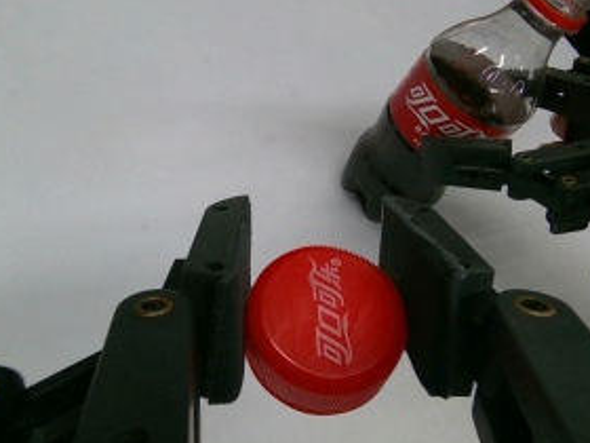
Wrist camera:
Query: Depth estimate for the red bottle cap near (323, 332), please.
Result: about 0.084 m
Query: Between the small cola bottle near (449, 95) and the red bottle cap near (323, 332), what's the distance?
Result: about 0.179 m
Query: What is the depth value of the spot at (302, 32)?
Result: about 0.351 m
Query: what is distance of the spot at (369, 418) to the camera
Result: about 0.226 m
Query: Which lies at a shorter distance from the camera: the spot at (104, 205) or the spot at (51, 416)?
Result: the spot at (51, 416)
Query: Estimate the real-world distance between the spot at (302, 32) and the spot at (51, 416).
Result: about 0.336 m
